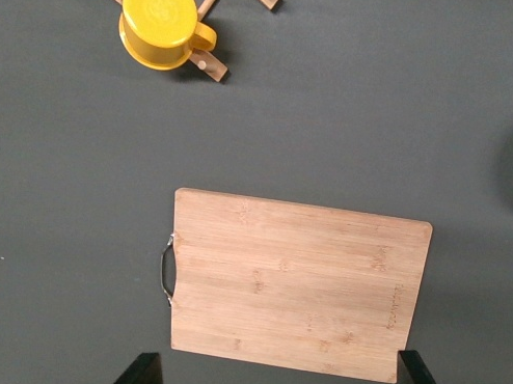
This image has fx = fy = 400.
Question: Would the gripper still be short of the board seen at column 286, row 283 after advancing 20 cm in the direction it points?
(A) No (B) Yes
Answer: (B)

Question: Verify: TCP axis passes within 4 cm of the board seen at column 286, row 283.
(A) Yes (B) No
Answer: (B)

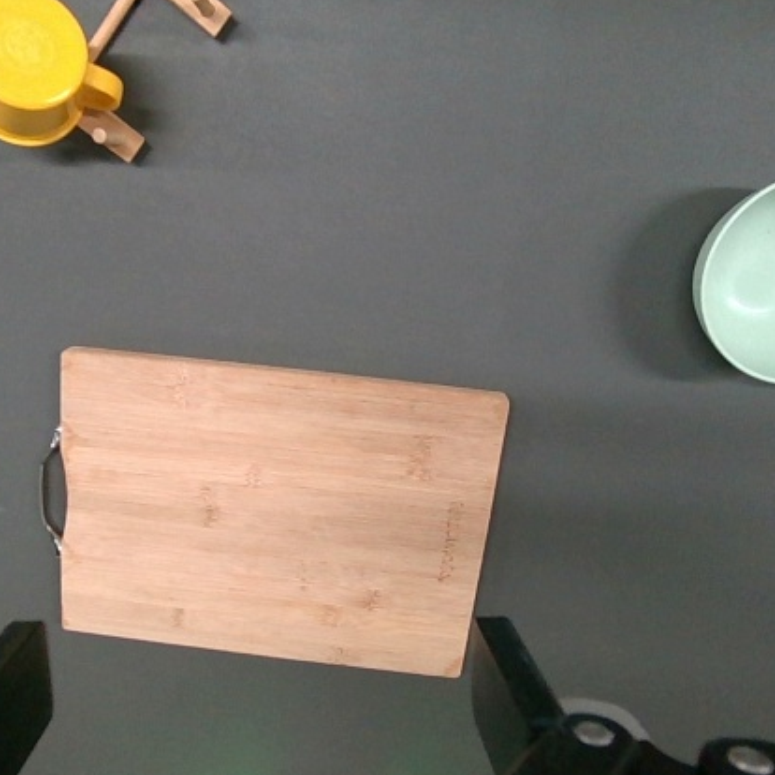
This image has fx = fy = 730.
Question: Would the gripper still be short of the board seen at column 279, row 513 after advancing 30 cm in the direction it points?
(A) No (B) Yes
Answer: (B)

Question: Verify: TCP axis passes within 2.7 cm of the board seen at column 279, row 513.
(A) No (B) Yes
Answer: (A)

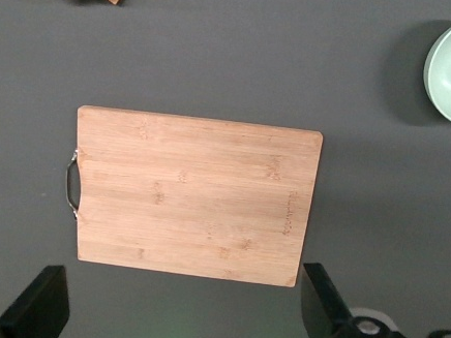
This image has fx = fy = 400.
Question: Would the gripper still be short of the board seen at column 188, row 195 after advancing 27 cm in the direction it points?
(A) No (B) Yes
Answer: (B)

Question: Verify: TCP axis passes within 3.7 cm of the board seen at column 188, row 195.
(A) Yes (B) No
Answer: (B)

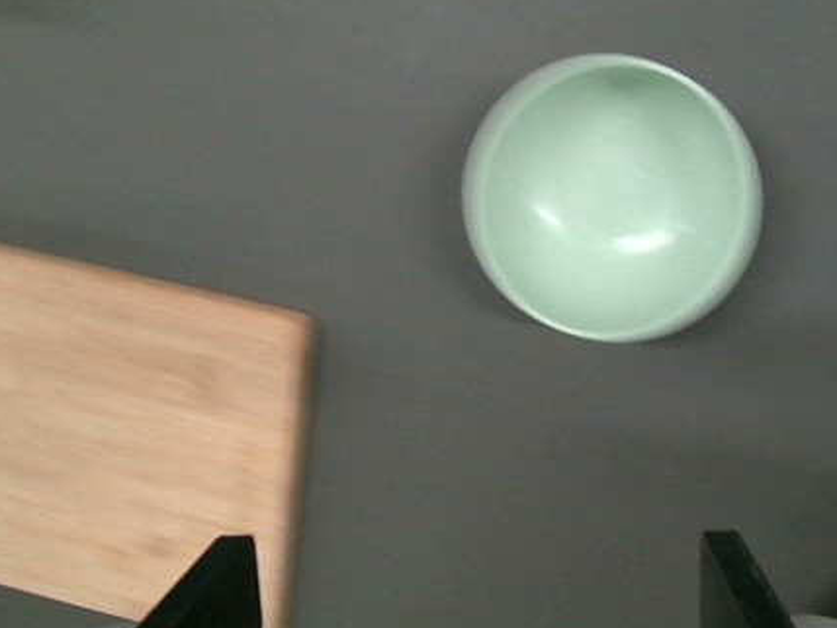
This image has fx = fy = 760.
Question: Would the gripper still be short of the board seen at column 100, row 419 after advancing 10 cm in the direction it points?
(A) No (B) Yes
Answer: (B)

